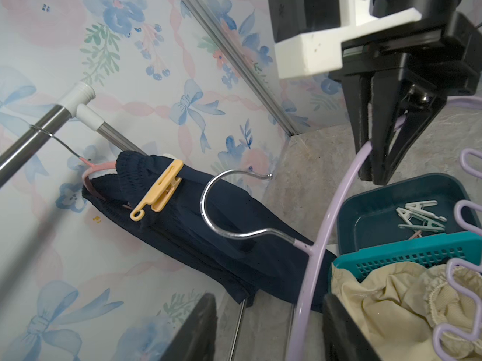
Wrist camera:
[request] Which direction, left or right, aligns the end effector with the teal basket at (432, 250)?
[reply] right
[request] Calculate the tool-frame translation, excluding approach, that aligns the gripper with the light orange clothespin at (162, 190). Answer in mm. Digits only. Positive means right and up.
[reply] (-122, -59)
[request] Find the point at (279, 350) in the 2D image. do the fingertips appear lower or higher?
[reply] higher
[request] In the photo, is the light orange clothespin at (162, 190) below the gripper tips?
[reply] no
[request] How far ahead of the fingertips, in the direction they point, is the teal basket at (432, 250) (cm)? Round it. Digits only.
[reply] 22
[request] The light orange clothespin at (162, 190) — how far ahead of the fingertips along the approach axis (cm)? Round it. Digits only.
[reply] 17
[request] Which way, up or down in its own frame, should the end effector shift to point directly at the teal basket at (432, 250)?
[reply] down
